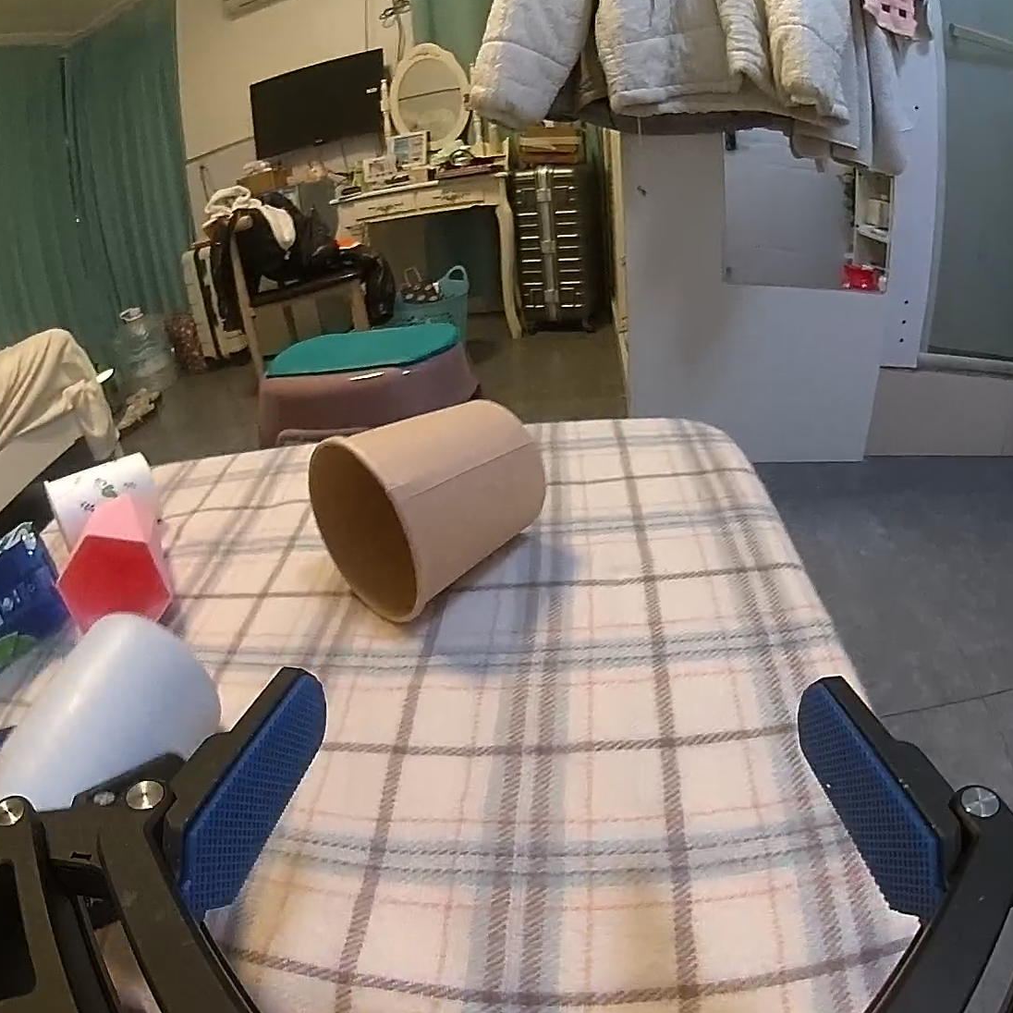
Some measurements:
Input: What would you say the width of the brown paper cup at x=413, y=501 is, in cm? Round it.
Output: Roughly 8 centimetres.
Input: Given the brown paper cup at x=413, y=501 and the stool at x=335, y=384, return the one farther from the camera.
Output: The stool.
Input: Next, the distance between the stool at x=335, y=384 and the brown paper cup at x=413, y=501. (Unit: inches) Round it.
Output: Roughly 23 inches.
